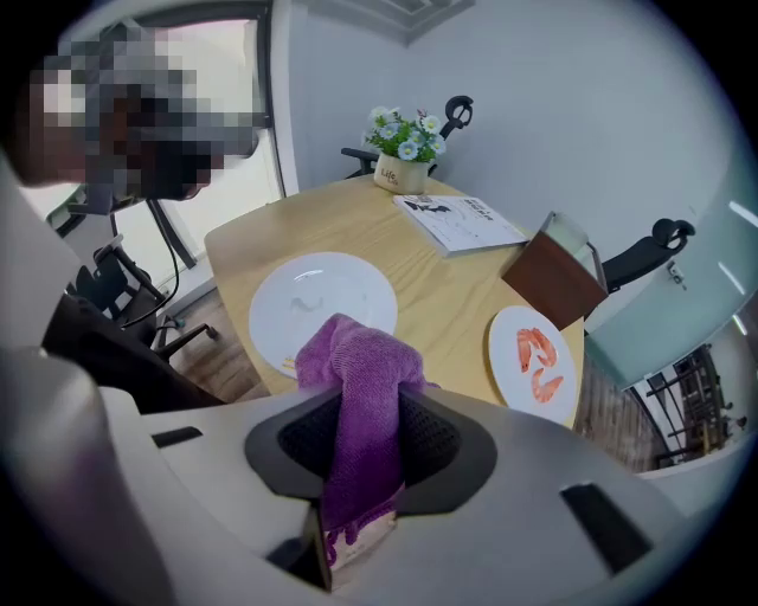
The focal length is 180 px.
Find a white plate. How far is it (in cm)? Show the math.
Location: (314, 287)
Edge pixels: (251, 336), (385, 277)
Size in the image = sqrt((385 - 251)^2 + (336 - 277)^2) = 146 px
Actual size ≈ 15.9 cm
Depth = focal length * actual size / size in the image = 180 * 15.9 / 146 = 19.6 cm
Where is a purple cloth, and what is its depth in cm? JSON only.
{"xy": [351, 354], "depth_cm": 10.1}
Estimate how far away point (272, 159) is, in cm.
106.6
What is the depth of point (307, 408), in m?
0.070
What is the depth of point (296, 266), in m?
0.208
